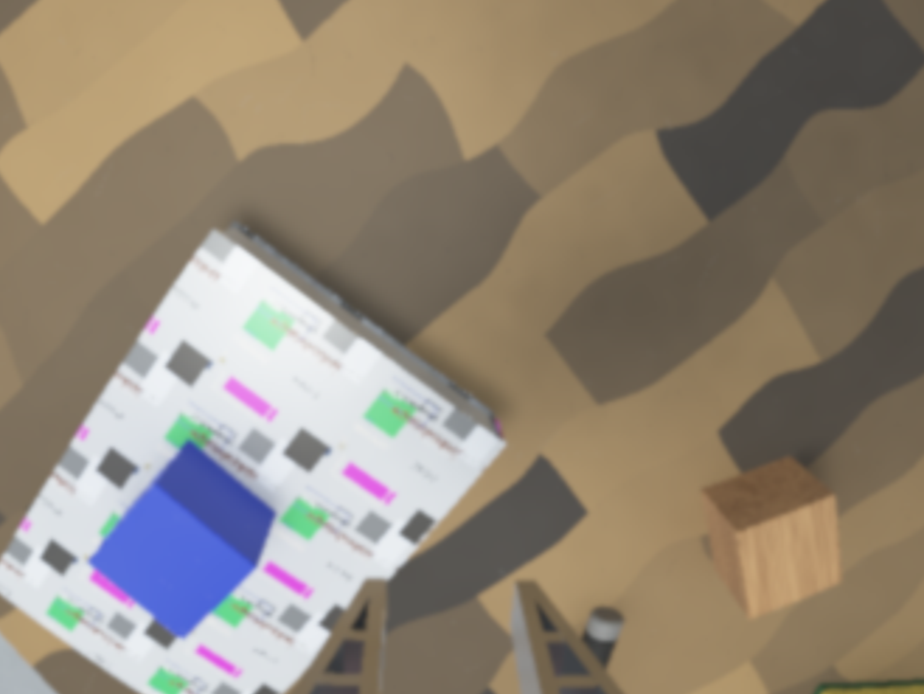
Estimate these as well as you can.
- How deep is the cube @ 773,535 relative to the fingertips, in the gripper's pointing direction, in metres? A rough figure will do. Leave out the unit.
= 0.12
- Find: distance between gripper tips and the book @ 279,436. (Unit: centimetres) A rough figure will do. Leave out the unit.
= 14
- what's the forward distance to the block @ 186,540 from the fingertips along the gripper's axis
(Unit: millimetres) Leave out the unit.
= 85
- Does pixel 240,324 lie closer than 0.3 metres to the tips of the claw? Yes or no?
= Yes
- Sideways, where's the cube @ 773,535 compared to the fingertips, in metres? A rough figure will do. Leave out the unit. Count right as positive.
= 0.14
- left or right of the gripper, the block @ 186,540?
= left
